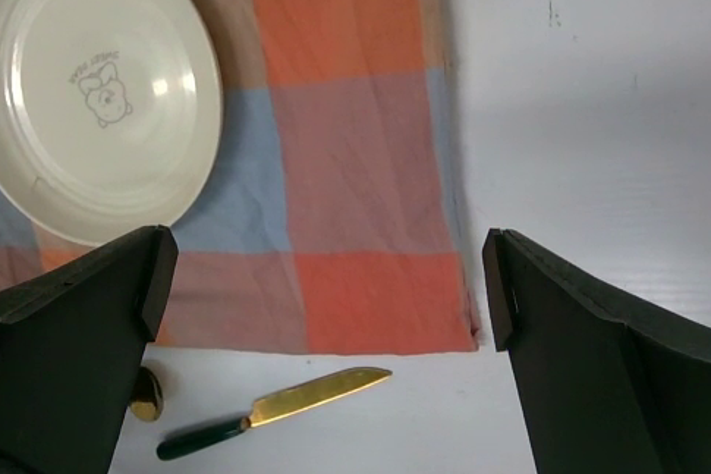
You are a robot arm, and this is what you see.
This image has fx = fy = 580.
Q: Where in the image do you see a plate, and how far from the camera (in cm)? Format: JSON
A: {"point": [88, 84], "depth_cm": 38}
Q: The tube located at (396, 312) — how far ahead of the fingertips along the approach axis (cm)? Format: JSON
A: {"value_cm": null}
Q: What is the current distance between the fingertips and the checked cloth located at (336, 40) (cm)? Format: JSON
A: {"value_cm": 19}
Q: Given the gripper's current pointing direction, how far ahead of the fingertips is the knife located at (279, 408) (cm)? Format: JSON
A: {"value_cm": 4}
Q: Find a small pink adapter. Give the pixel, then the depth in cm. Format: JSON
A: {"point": null, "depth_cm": null}
